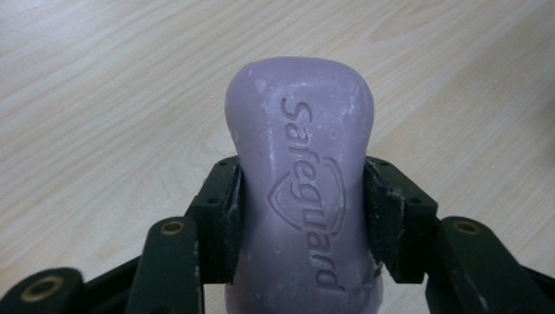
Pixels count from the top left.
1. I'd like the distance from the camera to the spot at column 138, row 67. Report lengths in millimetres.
About 201 millimetres.
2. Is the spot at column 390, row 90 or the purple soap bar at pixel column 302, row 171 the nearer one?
The purple soap bar at pixel column 302, row 171 is closer.
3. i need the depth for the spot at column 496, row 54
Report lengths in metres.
Roughly 0.239 metres from the viewpoint.
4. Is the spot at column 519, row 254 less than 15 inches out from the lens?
Yes
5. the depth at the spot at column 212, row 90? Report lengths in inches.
Approximately 8.0 inches.
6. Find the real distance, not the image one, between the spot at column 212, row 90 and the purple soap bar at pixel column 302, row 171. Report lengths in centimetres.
Best guess: 14.4 centimetres.
